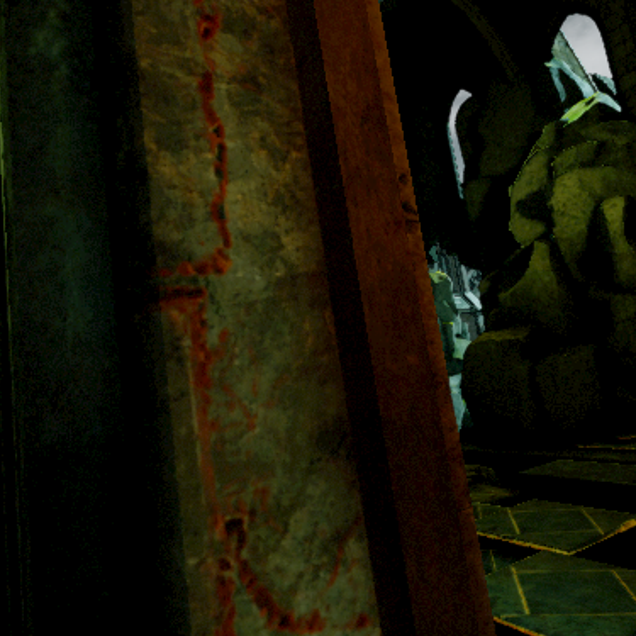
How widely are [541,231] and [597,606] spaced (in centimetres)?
1358

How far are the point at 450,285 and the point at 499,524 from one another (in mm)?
24448

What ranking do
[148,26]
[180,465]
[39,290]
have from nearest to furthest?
[180,465], [148,26], [39,290]

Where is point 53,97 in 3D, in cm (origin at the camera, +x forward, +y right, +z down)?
(70, -36, -30)

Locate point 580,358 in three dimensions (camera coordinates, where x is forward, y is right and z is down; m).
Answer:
(13.71, 6.28, 0.91)

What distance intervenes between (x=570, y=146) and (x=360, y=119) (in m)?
16.8

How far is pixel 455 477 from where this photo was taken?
1.07m

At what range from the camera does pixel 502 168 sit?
18.0 metres

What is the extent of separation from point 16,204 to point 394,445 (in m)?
0.64

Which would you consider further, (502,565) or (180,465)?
(502,565)

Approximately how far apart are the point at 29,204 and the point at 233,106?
31 cm

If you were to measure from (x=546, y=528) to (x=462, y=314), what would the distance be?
34070 mm

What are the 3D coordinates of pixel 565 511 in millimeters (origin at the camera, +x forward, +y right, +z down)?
(5337, 2255, 1749)

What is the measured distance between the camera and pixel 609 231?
13.7 m

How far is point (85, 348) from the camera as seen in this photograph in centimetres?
66

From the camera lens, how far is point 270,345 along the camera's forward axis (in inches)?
24.8

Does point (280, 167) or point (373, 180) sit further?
point (373, 180)

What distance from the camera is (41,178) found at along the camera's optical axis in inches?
27.2

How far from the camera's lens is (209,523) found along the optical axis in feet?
1.84

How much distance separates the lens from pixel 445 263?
3954 centimetres

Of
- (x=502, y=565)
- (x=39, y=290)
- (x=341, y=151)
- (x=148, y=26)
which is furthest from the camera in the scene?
(x=502, y=565)

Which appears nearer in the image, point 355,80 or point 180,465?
point 180,465

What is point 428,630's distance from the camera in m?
0.82
